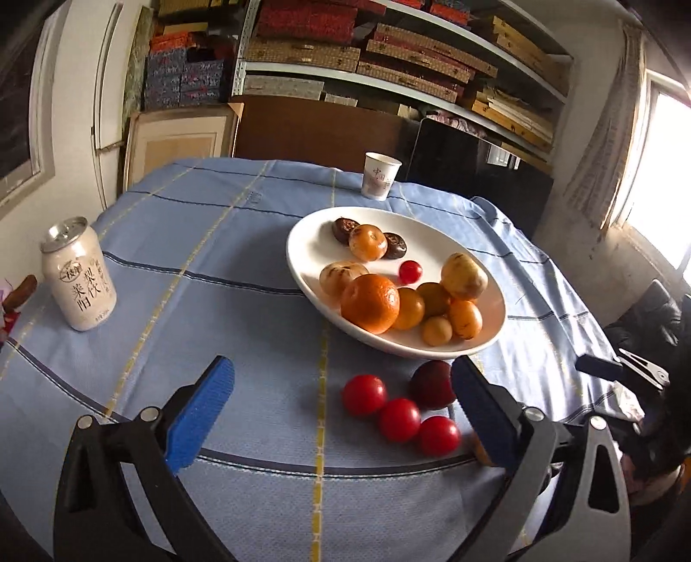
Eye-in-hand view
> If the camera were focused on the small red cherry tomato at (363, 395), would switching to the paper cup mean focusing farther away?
yes
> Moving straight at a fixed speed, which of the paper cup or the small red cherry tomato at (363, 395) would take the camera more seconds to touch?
the paper cup
